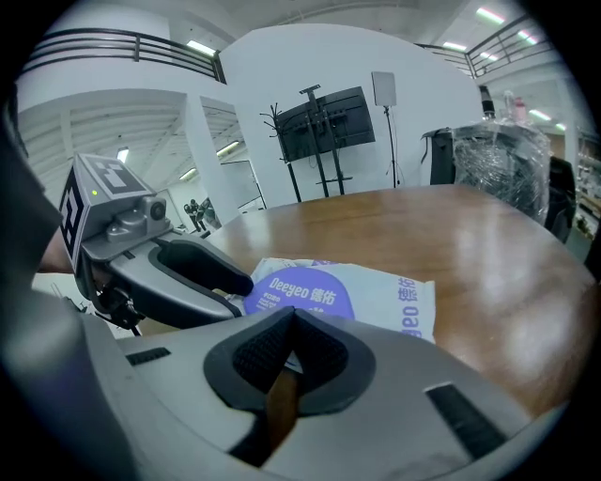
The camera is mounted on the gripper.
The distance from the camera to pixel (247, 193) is 112 in.
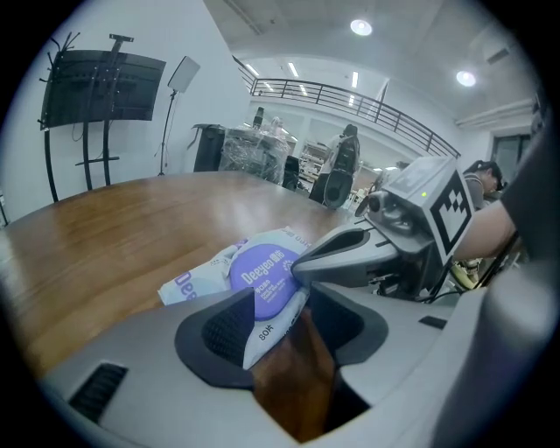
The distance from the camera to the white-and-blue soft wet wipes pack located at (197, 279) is 4 in.
